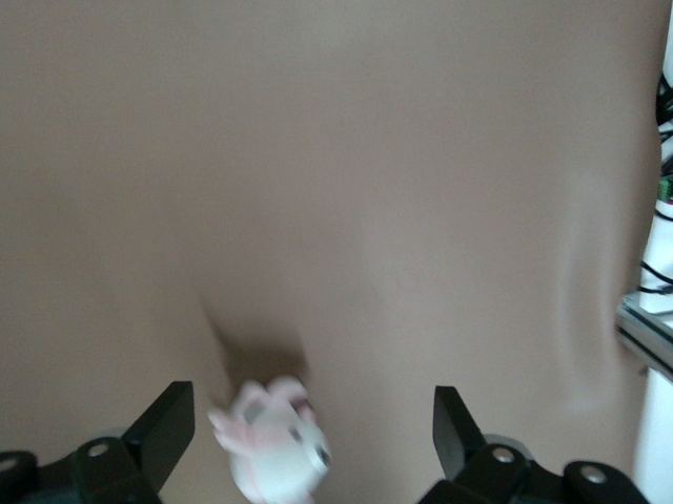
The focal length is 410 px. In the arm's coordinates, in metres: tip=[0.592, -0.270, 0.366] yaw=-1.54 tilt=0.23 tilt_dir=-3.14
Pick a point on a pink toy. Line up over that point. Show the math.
Pink toy: at (271, 438)
Spot straight below the gripper: (331, 218)
Error right in the image ≈ -0.075 m
Error up in the image ≈ -0.240 m
Image right, in the arm's axes = (cos(yaw), sin(yaw)) = (cos(-1.54), sin(-1.54)) = (0.031, -1.000)
Image up, in the arm's axes = (-sin(yaw), cos(yaw)) = (1.000, 0.031)
Move = error right · image right + error up · image up = -0.075 · (0.031, -1.000) + (-0.240) · (1.000, 0.031) = (-0.242, 0.068) m
Target = tip + move = (0.592, -0.270) + (-0.242, 0.068) = (0.350, -0.202) m
Distance to move = √((-0.242)² + 0.068²) = 0.251 m
Already lined up (within 0.02 m)? 0.251 ≥ 0.02, so no
